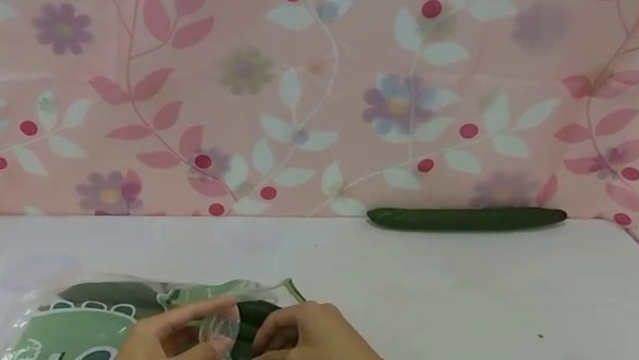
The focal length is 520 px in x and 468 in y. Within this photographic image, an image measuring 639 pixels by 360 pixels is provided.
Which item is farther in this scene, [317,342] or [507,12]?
[507,12]

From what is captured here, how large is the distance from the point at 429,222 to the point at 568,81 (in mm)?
283

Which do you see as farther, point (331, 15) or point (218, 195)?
point (218, 195)

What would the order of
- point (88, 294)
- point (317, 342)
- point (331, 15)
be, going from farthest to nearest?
point (331, 15), point (88, 294), point (317, 342)

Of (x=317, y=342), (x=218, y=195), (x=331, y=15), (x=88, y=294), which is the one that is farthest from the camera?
(x=218, y=195)

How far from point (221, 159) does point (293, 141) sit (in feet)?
0.357

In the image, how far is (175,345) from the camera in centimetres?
46.2

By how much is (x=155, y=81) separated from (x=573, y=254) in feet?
2.030

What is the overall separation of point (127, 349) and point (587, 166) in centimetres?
69.5

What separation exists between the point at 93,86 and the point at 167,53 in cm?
11.5

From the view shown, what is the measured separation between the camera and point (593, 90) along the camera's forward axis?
0.736 metres

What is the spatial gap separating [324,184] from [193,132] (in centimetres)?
21.1

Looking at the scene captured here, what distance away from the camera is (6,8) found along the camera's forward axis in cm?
57.5

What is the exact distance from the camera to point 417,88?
0.706 metres

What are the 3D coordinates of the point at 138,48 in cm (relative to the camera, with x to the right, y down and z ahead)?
(-21.5, -17.4, 59.6)

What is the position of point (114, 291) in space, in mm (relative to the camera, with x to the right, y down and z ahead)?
(-237, 143, 576)

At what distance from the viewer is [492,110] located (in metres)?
0.732

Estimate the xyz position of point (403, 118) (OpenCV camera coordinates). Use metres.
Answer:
(0.113, -0.094, 0.724)

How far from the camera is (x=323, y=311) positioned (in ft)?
1.618

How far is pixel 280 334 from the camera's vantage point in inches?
20.79

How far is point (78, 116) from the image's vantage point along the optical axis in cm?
66.0

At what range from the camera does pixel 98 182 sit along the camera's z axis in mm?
730

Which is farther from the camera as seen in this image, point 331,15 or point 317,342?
point 331,15
